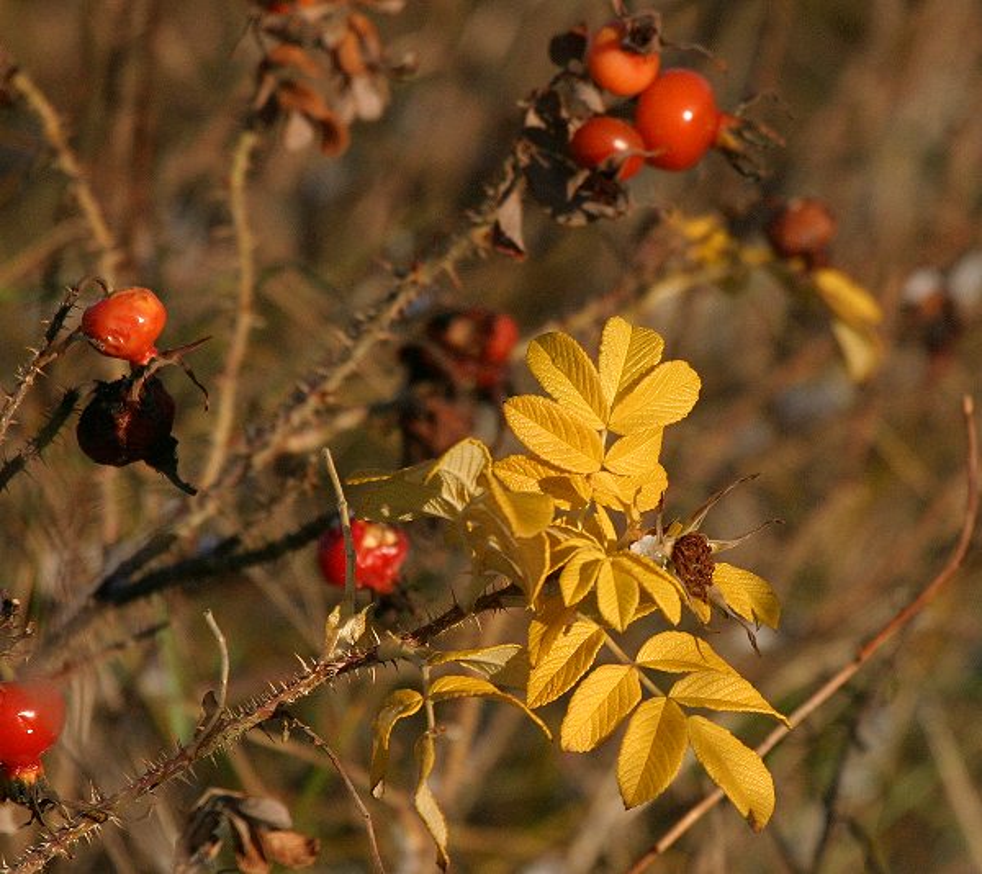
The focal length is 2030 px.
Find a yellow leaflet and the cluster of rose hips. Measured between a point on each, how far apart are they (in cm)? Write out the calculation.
Yellow leaflet: at (478, 691), depth: about 41.2 cm
Cluster of rose hips: at (133, 395), depth: about 44.5 cm
Gap across the image: about 9.7 cm
Depth gap = 44.5 - 41.2 = 3.3 cm
Distance = sqrt(gap across the image^2 + depth gap^2) = sqrt(9.7^2 + 3.3^2) = 10.2 cm
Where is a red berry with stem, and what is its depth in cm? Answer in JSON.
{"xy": [678, 120], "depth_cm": 52.5}
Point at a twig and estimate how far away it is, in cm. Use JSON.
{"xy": [241, 310], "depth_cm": 59.6}
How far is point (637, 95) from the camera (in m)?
0.528
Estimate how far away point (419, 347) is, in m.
0.597
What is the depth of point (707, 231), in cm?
62.5
